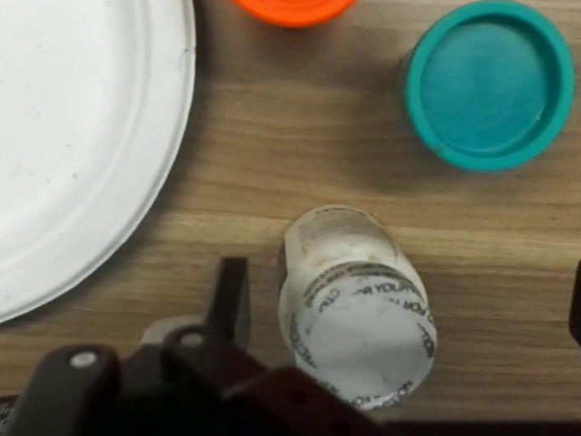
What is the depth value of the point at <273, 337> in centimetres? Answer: 25.4
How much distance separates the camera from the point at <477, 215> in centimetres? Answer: 24.4
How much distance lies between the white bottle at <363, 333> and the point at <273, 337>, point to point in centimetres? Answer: 9.5
